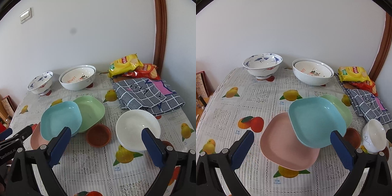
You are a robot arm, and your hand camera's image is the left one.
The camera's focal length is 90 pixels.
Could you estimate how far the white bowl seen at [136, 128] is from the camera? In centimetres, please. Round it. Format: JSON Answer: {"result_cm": 25}
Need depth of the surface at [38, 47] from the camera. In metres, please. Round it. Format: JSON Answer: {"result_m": 0.43}
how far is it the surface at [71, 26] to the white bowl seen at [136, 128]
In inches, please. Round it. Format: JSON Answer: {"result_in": 23}
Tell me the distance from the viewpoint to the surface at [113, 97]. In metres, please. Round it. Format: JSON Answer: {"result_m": 0.38}
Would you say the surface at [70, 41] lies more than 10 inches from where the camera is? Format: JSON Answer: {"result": true}
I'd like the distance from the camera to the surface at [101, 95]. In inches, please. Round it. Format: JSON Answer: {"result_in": 16}
